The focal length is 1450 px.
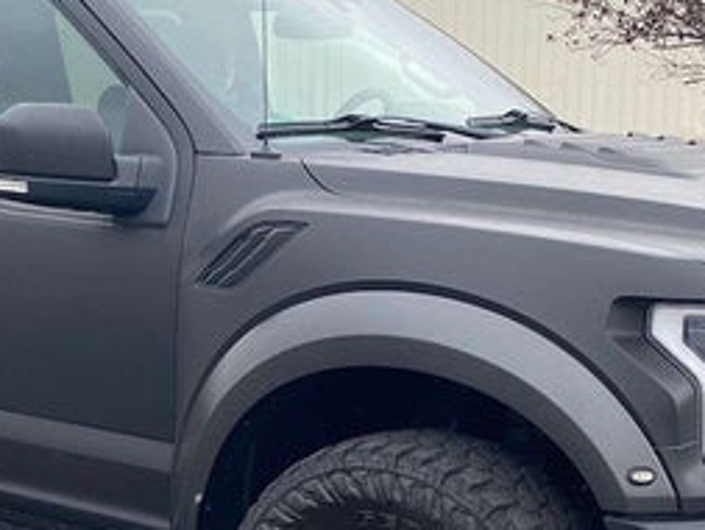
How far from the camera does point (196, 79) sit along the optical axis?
3503mm

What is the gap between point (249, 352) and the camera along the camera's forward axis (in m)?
3.20

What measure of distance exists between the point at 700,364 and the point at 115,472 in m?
1.46

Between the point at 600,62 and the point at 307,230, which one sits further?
the point at 600,62

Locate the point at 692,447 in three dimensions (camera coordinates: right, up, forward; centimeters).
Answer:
(64, -35, 278)

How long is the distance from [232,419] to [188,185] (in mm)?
557

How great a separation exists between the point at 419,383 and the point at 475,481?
0.37m

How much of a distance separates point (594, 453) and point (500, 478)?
0.26 m

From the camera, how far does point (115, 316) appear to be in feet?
11.2

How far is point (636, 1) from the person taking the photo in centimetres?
1416

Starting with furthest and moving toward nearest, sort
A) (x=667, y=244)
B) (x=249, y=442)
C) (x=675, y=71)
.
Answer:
(x=675, y=71), (x=249, y=442), (x=667, y=244)

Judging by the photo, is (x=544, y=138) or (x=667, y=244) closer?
(x=667, y=244)

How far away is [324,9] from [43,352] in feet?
4.58

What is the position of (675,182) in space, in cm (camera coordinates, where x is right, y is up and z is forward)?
(69, 18, 320)

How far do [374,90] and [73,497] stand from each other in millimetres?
1376

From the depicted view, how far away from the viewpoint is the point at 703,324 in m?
2.79

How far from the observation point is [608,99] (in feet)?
67.2

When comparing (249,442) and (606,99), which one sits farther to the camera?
(606,99)

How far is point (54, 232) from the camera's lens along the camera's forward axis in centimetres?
349

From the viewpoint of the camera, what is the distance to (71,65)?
3705 millimetres

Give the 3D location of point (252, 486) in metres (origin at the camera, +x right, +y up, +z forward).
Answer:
(-0.24, -0.54, 3.48)

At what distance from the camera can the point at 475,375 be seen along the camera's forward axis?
2.91 metres

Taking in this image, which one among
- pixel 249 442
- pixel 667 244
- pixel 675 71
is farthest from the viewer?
pixel 675 71
